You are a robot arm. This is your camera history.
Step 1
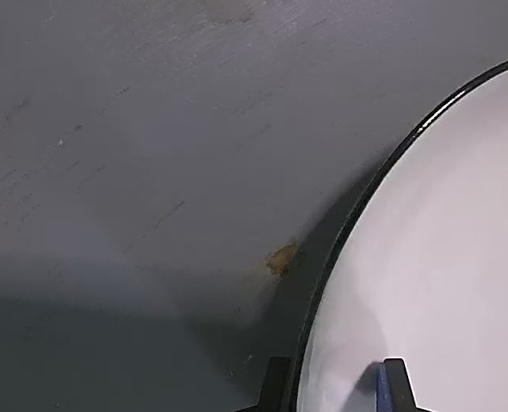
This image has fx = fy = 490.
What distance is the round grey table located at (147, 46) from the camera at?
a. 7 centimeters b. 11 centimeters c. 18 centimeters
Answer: b.
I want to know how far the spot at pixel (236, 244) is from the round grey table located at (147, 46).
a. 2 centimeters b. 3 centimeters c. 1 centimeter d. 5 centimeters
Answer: d.
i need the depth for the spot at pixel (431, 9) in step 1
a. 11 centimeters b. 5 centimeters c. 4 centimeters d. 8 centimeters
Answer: a.
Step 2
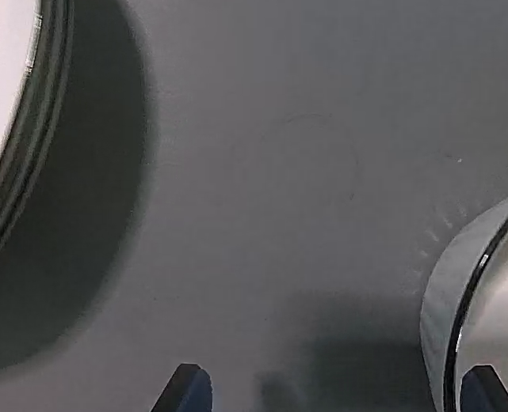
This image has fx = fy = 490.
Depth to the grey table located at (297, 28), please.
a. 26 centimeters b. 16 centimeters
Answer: b.
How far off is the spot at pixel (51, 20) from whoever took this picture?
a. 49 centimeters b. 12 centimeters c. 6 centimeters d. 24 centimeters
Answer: b.
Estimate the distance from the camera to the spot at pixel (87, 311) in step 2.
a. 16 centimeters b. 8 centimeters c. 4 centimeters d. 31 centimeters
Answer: a.
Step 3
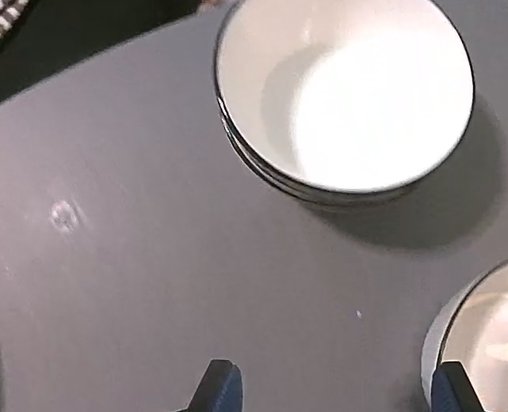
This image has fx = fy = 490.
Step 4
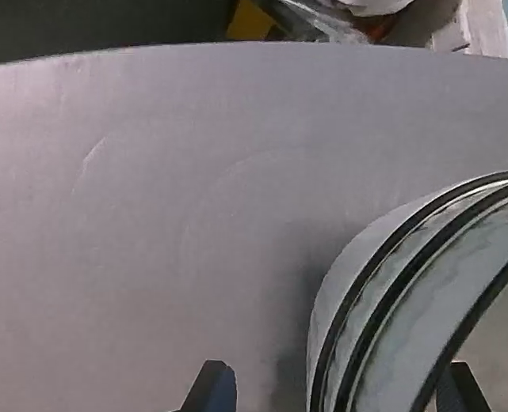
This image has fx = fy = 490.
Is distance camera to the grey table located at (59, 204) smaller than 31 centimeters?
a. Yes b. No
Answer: a.
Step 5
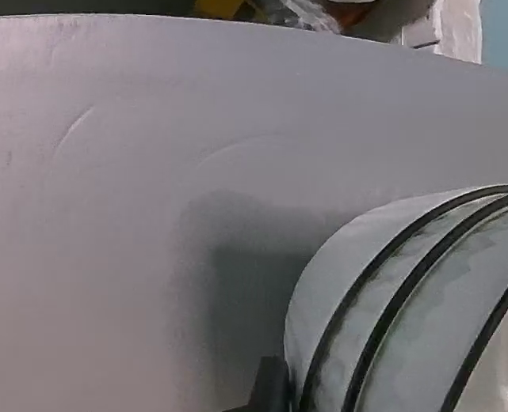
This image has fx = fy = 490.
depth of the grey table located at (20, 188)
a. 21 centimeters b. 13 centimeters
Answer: b.
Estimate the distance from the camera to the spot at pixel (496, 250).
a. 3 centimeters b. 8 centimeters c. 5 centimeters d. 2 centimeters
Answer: b.
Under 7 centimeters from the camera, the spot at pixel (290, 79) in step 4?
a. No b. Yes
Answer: a.
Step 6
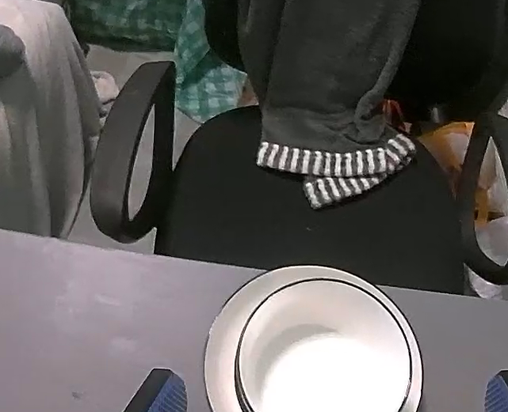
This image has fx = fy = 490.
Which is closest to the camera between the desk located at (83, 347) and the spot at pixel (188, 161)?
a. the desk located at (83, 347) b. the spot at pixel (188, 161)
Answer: a.
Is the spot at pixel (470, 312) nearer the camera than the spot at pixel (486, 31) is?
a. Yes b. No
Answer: a.
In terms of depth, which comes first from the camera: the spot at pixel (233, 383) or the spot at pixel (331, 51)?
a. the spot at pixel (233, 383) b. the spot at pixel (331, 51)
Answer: a.
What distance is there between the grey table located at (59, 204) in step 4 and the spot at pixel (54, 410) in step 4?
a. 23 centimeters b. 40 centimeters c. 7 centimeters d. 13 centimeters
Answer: c.
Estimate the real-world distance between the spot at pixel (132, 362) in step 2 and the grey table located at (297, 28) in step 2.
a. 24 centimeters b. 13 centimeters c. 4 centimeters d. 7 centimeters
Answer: b.
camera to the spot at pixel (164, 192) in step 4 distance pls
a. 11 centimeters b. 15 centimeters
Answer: b.
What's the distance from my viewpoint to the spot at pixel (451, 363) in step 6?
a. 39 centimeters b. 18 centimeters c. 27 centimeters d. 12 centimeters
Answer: a.
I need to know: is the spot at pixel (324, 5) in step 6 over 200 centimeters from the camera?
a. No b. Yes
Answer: a.
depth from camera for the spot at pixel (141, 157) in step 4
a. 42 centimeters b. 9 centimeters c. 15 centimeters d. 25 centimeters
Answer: c.
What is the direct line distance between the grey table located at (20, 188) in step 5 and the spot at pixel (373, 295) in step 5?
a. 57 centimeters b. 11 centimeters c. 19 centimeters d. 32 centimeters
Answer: b.
